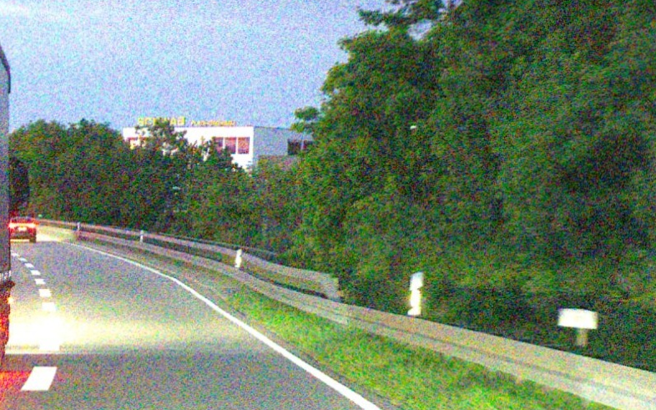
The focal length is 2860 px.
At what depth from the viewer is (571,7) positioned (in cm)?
5083

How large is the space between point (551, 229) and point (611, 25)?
3799mm

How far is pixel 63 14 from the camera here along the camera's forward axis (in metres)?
23.7

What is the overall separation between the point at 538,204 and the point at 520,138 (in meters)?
1.22

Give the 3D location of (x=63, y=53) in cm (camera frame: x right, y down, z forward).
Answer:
(-220, -125, 2376)

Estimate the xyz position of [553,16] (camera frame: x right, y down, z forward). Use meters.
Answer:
(3.96, -3.29, 50.50)

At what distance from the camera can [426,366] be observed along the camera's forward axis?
32401 millimetres

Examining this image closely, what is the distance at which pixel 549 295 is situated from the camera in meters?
49.5

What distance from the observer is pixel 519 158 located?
180ft

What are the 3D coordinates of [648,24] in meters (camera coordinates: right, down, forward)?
(5.23, -2.93, 47.07)

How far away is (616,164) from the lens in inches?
1827

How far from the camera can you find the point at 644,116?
44.9 meters

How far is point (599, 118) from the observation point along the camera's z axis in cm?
4567

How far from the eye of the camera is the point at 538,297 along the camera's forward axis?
173 feet
